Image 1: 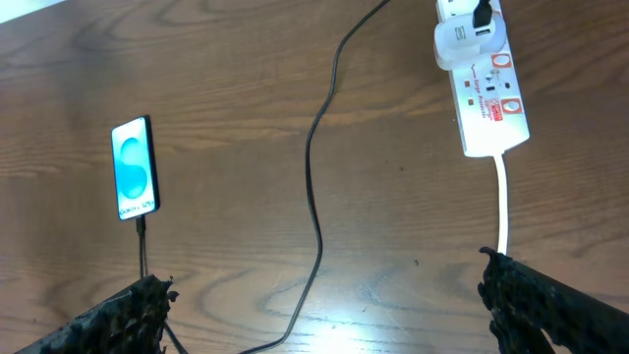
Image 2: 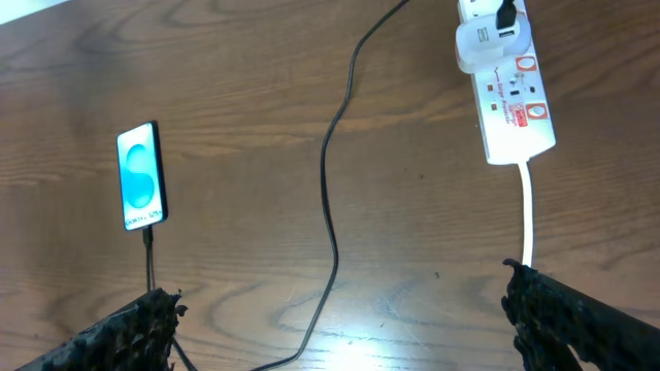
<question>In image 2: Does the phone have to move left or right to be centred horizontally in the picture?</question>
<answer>right</answer>
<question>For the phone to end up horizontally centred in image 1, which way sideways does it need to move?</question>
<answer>right</answer>
